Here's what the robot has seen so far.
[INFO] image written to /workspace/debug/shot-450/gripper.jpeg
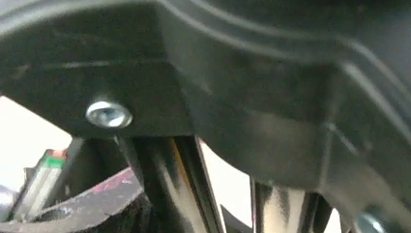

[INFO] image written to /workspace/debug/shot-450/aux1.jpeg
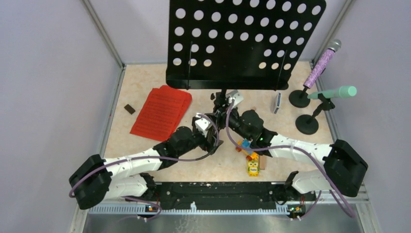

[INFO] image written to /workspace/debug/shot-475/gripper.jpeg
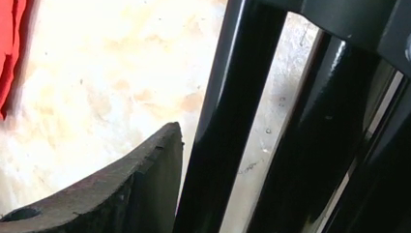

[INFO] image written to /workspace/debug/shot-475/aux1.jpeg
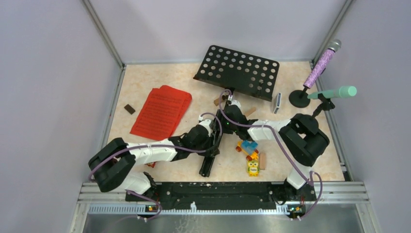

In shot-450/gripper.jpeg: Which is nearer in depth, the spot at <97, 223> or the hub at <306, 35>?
The hub at <306, 35>
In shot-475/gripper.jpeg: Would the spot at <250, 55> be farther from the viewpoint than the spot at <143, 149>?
No
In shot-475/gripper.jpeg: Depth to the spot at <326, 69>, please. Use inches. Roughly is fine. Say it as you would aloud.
Three inches
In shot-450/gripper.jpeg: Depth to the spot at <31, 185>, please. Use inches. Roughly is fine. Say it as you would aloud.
Six inches
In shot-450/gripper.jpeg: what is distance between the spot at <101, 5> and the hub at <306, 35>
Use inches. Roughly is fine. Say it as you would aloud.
One inch
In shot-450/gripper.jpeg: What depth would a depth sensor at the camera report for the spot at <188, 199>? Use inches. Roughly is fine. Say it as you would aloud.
Three inches
